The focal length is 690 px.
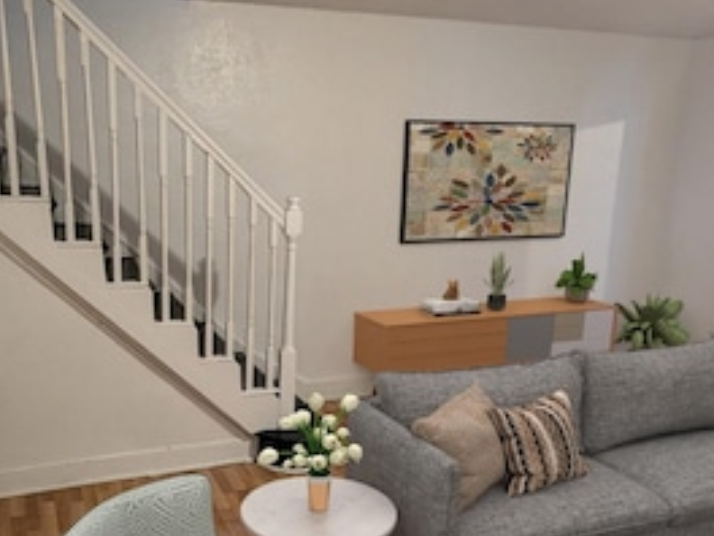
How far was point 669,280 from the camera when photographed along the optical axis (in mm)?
5938

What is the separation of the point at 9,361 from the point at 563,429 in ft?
7.96

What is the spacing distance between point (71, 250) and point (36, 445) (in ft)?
3.21

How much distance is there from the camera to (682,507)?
2.67 m

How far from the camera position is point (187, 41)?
4.07 m

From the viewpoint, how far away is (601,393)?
9.87 feet

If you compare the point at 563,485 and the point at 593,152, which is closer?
the point at 563,485

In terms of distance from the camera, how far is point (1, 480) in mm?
3069

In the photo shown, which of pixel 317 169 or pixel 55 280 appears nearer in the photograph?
pixel 55 280

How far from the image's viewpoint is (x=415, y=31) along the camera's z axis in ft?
15.5

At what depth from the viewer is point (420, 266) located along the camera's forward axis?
502 cm

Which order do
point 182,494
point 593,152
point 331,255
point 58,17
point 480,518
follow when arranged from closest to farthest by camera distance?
point 182,494, point 480,518, point 58,17, point 331,255, point 593,152

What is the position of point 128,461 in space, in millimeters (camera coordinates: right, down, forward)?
(-1192, 1003, 3356)

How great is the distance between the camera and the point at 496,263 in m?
4.83

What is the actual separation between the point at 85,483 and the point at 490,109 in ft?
11.9

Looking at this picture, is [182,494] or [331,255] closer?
[182,494]

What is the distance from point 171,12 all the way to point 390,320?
229 centimetres

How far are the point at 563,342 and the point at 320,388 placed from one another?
5.87 ft

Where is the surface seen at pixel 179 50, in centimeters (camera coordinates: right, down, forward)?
(-107, -125, 405)

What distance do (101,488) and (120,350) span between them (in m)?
0.70

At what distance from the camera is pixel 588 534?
2471 millimetres

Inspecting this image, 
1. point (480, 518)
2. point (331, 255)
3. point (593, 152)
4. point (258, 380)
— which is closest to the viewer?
point (480, 518)

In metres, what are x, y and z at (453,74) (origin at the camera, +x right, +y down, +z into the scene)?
(0.58, -1.26, 4.92)
